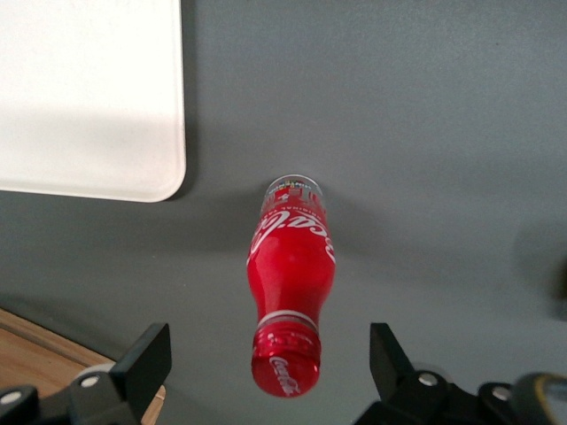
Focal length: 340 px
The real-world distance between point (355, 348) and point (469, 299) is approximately 12.3 centimeters.
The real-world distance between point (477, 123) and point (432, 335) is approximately 21.4 centimeters.
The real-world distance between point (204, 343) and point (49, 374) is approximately 14.5 centimeters.
